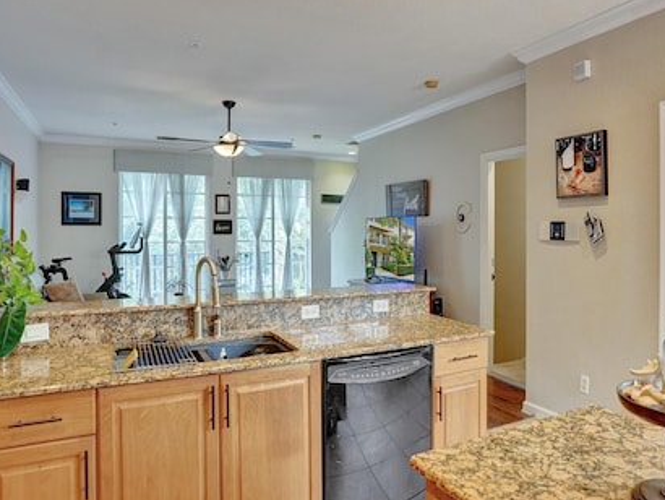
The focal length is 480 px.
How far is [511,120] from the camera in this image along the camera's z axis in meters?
4.09

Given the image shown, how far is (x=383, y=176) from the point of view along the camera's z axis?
20.6ft

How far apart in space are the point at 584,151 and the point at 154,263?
6328 millimetres

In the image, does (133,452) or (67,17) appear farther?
(67,17)

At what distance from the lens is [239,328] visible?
259cm

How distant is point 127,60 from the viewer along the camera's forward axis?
12.3ft

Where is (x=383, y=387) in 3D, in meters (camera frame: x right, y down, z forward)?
(0.24, 0.63, 2.23)

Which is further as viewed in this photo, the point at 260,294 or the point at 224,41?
the point at 224,41

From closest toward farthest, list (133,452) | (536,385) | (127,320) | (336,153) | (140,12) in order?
1. (133,452)
2. (127,320)
3. (140,12)
4. (536,385)
5. (336,153)

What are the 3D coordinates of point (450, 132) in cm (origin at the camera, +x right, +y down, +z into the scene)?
(125, -124, 491)

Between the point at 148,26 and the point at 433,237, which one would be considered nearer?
the point at 148,26

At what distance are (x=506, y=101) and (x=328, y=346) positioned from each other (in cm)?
304

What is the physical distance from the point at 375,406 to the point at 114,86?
12.7ft

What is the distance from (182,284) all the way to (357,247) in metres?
2.80

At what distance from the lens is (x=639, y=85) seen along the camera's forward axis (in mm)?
2688

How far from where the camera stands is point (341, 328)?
2659 mm

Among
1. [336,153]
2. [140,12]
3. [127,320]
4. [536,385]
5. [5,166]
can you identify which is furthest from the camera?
[336,153]

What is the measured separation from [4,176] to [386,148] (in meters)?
4.15

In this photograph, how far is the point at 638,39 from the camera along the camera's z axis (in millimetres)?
2681

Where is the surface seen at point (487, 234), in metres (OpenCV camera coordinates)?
(1.49, -0.15, 4.48)

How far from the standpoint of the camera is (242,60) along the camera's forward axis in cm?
375

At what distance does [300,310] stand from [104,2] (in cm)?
210

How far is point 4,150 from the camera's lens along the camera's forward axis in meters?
4.74
